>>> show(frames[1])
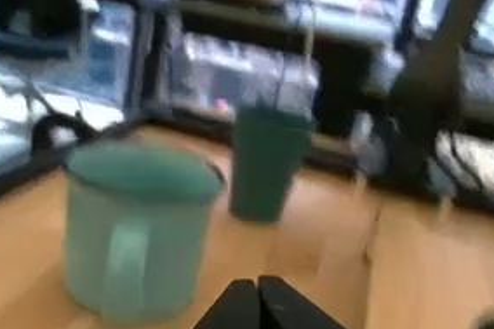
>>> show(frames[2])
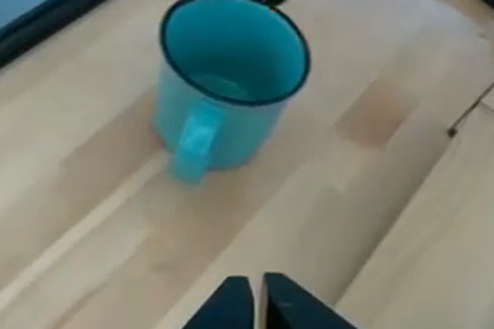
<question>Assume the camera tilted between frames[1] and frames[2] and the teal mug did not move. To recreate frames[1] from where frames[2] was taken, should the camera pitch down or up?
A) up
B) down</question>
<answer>A) up</answer>
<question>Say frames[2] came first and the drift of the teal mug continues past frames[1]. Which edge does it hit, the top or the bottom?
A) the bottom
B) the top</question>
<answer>A) the bottom</answer>
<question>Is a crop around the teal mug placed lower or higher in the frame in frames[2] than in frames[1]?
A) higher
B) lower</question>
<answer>A) higher</answer>
